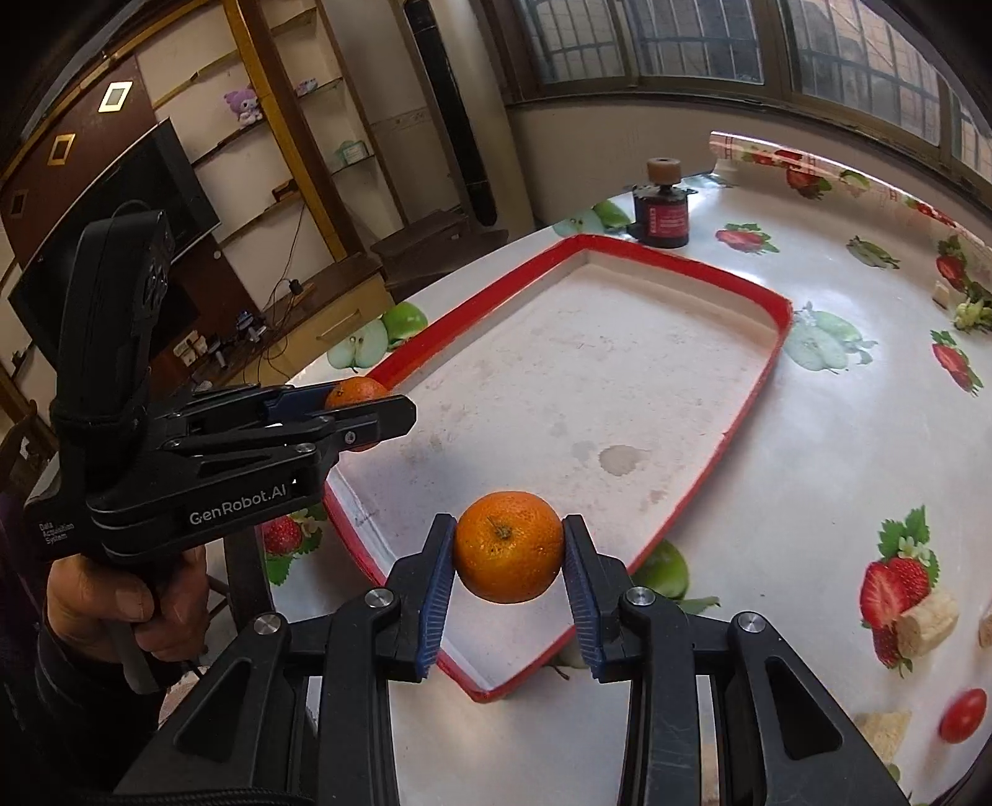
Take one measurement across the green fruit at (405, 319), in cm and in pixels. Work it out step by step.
Real span ≈ 3.5 cm
Opposite edges: (387, 332), (420, 310)
Span in the image = √((420 − 387)² + (332 − 310)²) = 40 px
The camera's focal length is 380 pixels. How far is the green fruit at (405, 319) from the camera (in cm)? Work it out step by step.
Distance from the camera = focal length × real span / span in the image = 380 × 3.5 / 40 = 33.2 cm
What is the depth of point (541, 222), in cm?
205.8
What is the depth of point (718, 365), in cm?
22.0
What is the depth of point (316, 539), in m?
0.21
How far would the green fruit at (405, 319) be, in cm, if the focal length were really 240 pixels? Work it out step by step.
Distance from the camera = focal length × real span / span in the image = 240 × 3.5 / 40 = 21.0 cm
